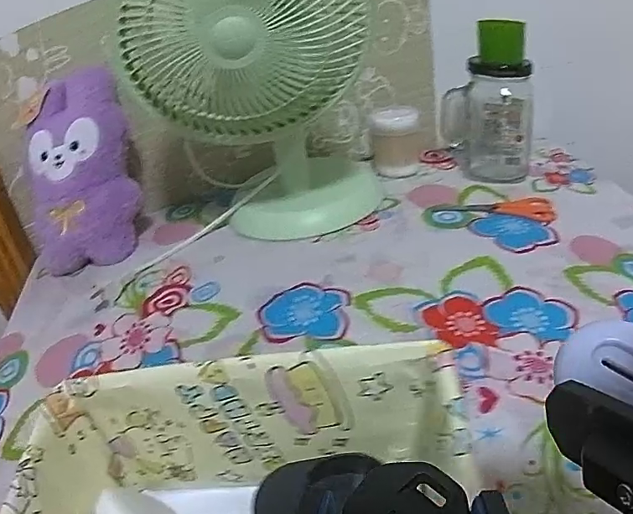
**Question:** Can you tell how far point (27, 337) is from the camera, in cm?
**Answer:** About 46.0 centimeters from the camera.

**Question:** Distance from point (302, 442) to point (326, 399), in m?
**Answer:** Around 0.030 meters, point to point.

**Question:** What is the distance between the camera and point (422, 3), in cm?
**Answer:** Approximately 58.5 centimeters.

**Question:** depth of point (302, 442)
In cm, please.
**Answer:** I'd estimate 23.8 centimeters.

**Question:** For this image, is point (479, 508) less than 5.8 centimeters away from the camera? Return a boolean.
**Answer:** False

